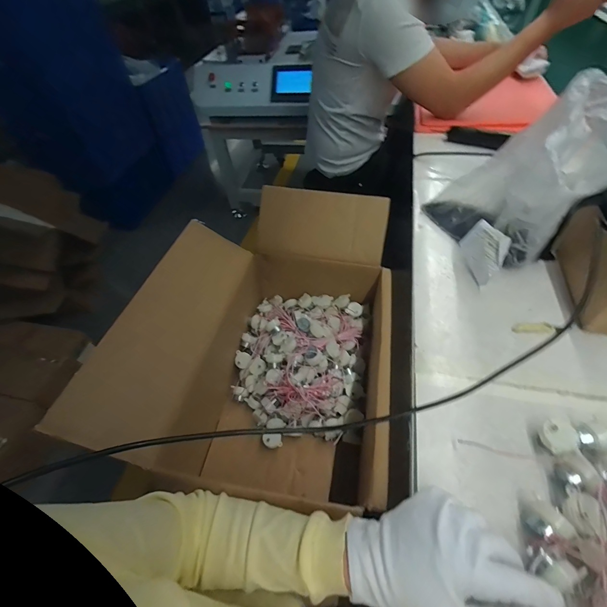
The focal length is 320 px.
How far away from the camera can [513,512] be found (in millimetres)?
309

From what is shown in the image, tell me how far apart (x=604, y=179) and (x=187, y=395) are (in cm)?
63.6

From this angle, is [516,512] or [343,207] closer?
[516,512]

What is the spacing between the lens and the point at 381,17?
2.273 feet

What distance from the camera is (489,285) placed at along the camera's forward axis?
1.583ft

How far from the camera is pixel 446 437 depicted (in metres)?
0.355

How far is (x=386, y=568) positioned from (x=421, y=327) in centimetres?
28.0

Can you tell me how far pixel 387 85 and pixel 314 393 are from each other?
84.3cm

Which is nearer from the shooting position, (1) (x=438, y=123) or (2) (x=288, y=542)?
(2) (x=288, y=542)

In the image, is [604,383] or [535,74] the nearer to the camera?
[604,383]

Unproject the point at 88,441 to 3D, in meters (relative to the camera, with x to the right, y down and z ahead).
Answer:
(-0.266, 0.170, 0.397)

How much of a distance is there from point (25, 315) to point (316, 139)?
4.242 feet

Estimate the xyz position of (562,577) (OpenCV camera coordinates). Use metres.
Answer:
(0.207, 0.220, 0.257)

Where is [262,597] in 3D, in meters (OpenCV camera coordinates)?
(-0.045, 0.323, 0.353)

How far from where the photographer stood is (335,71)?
846 mm

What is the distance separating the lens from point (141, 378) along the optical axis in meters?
0.441

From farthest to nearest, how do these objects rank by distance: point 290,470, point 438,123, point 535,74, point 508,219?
point 535,74, point 438,123, point 290,470, point 508,219

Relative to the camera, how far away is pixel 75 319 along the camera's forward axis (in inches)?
55.59

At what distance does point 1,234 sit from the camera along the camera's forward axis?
94.9 centimetres

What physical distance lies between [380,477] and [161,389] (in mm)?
314

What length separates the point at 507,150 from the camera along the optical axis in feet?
1.695

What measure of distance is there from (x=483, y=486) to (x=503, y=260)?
0.322 meters

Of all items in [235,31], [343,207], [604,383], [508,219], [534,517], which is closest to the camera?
[534,517]
